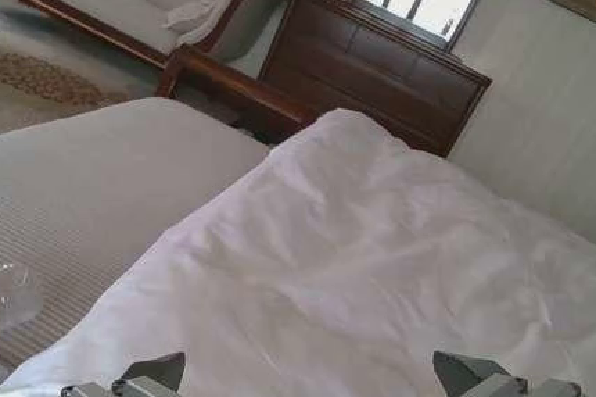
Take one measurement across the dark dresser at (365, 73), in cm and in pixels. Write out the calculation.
Real span ≈ 110.2 cm
Edges: (280, 30), (464, 123)
Span in the image = sqrt((464 - 280)^2 + (123 - 30)^2) = 206 px
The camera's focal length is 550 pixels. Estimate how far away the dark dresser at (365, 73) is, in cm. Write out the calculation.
Distance from the camera = focal length * real span / span in the image = 550 * 110.2 / 206 = 294.2 cm
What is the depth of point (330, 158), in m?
1.02
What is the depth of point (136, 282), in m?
0.42
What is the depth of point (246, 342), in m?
0.40
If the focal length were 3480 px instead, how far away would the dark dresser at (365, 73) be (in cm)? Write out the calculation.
Distance from the camera = focal length * real span / span in the image = 3480 * 110.2 / 206 = 1861.6 cm
